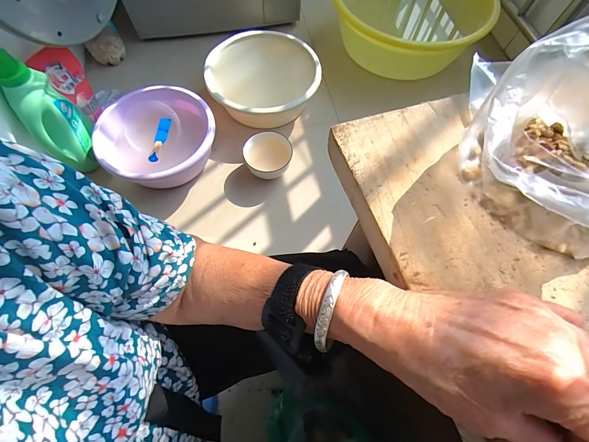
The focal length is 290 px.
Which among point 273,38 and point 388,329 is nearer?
point 388,329

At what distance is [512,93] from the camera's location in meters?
0.186

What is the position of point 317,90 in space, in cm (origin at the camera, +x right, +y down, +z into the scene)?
(6.9, -39.5, 87.8)

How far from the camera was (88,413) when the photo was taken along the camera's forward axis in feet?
0.676

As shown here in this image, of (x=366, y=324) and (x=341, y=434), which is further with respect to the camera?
(x=341, y=434)

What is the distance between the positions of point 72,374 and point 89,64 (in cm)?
124.8

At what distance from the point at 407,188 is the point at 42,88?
0.820m

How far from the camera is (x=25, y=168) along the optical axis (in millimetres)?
165

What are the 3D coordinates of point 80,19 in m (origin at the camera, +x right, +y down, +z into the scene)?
(-0.509, -0.478, 0.693)

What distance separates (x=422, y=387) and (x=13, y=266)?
0.223 m

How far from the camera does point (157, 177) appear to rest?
700 millimetres

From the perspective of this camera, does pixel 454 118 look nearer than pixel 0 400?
No

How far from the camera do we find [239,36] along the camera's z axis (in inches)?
36.56

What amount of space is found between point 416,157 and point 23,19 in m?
0.841

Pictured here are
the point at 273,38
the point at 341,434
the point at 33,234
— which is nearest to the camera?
the point at 33,234

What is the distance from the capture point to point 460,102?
267mm

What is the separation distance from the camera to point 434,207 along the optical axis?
22.8 centimetres

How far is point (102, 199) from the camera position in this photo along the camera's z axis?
205 millimetres

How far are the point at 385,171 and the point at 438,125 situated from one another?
7.4 centimetres

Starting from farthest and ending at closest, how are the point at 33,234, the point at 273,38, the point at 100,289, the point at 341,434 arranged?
the point at 273,38, the point at 341,434, the point at 100,289, the point at 33,234

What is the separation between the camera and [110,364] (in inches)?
8.07

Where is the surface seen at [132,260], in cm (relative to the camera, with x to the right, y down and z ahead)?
(-11.8, 2.9, 21.3)

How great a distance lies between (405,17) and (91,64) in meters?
1.733
